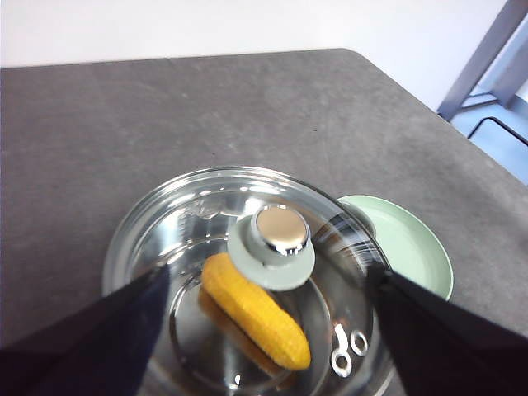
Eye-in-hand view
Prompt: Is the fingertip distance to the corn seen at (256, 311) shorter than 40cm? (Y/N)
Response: Y

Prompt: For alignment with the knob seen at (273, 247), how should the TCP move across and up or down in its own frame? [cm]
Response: 0.2 to the right and 5.2 down

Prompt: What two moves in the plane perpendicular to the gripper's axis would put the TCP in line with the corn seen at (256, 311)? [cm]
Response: 1.2 to the left and 13.3 down

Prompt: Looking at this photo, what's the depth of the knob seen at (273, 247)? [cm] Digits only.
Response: 26.0

